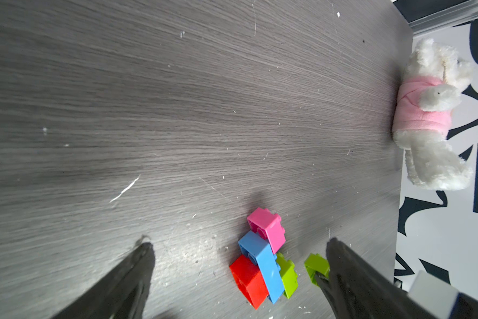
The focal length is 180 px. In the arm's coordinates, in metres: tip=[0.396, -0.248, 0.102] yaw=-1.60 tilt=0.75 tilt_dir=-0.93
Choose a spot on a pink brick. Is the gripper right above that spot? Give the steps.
Pink brick: at (263, 221)
Spot straight below the gripper: (183, 209)
Offset right in the picture ≈ 0.077 m
Offset up in the picture ≈ -0.020 m
Picture right, in the arm's axes = (cos(yaw), sin(yaw)) = (cos(-1.60), sin(-1.60)) = (-0.029, -1.000)
Picture up, in the arm's axes = (-sin(yaw), cos(yaw)) = (1.000, -0.029)
Move = offset right × picture right + offset up × picture up = 0.077 × (-0.029, -1.000) + (-0.020) × (1.000, -0.029) = (-0.022, -0.076) m
New position = tip + move = (0.396, -0.248) + (-0.022, -0.076) = (0.374, -0.324) m
Distance to move = √((-0.022)² + (-0.076)²) = 0.079 m
Lined up (within 0.02 m)? 0.079 ≥ 0.02, so no
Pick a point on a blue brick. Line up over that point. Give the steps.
Blue brick: at (256, 249)
Spot straight below the gripper: (183, 209)
Offset right in the picture ≈ 0.063 m
Offset up in the picture ≈ -0.042 m
Picture right, in the arm's axes = (cos(yaw), sin(yaw)) = (cos(-1.60), sin(-1.60)) = (-0.029, -1.000)
Picture up, in the arm's axes = (-sin(yaw), cos(yaw)) = (1.000, -0.029)
Move = offset right × picture right + offset up × picture up = 0.063 × (-0.029, -1.000) + (-0.042) × (1.000, -0.029) = (-0.044, -0.062) m
New position = tip + move = (0.396, -0.248) + (-0.044, -0.062) = (0.352, -0.310) m
Distance to move = √((-0.044)² + (-0.062)²) = 0.076 m
Lined up already (within 0.02 m)? 0.076 ≥ 0.02, so no
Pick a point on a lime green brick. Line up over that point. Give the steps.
Lime green brick: at (288, 276)
Spot straight below the gripper: (183, 209)
Offset right in the picture ≈ 0.103 m
Offset up in the picture ≈ -0.080 m
Picture right, in the arm's axes = (cos(yaw), sin(yaw)) = (cos(-1.60), sin(-1.60)) = (-0.029, -1.000)
Picture up, in the arm's axes = (-sin(yaw), cos(yaw)) = (1.000, -0.029)
Move = offset right × picture right + offset up × picture up = 0.103 × (-0.029, -1.000) + (-0.080) × (1.000, -0.029) = (-0.083, -0.101) m
New position = tip + move = (0.396, -0.248) + (-0.083, -0.101) = (0.313, -0.349) m
Distance to move = √((-0.083)² + (-0.101)²) = 0.131 m
Lined up already (within 0.02 m)? 0.131 ≥ 0.02, so no
